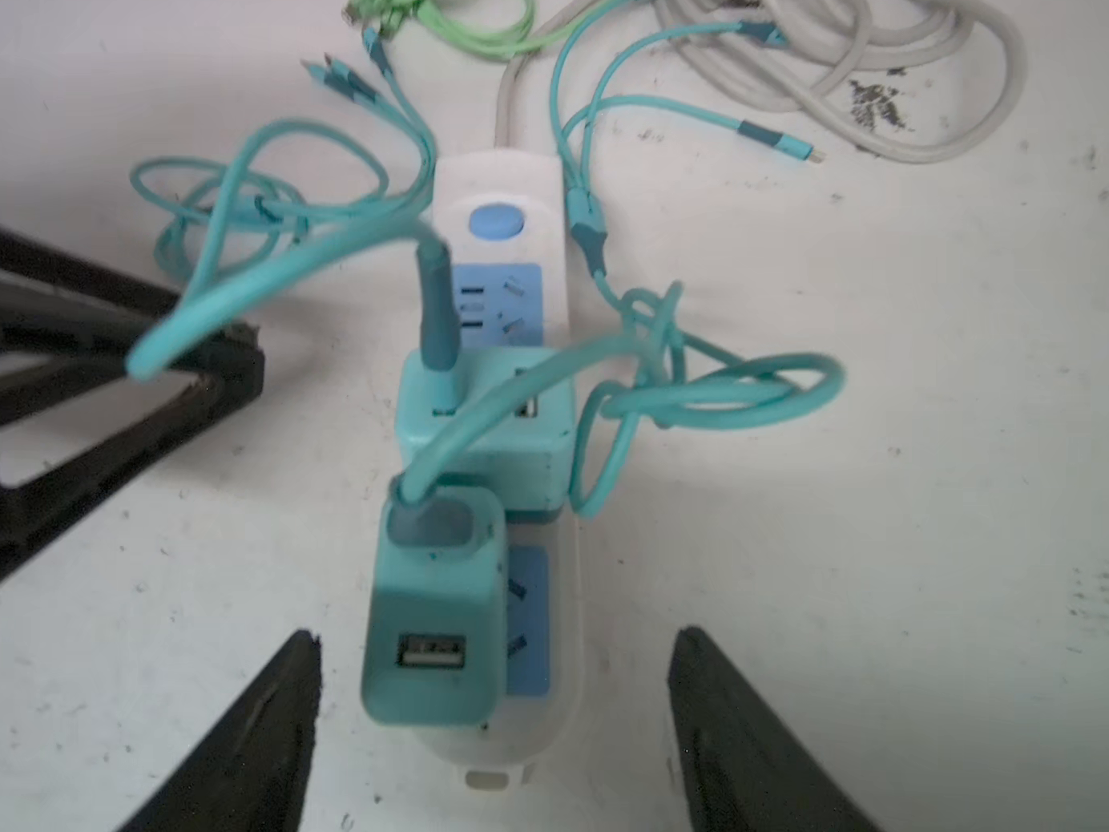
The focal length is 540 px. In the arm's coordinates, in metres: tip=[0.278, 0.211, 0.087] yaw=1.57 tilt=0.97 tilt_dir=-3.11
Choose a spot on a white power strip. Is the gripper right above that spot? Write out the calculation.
White power strip: pixel (552, 232)
Spot straight below the gripper: (493, 653)
Error right in the picture ≈ 0.019 m
Error up in the picture ≈ 0.127 m
Picture right, in the arm's axes = (cos(yaw), sin(yaw)) = (cos(1.57), sin(1.57)) = (0.001, 1.000)
Picture up, in the arm's axes = (-sin(yaw), cos(yaw)) = (-1.000, 0.001)
Move = error right × picture right + error up × picture up = 0.019 × (0.001, 1.000) + 0.127 × (-1.000, 0.001) = (-0.127, 0.019) m
New position = tip + move = (0.278, 0.211) + (-0.127, 0.019) = (0.151, 0.230) m
Length of the move = √((-0.127)² + 0.019²) = 0.128 m
Lined up (within 0.02 m)? 0.128 ≥ 0.02, so no
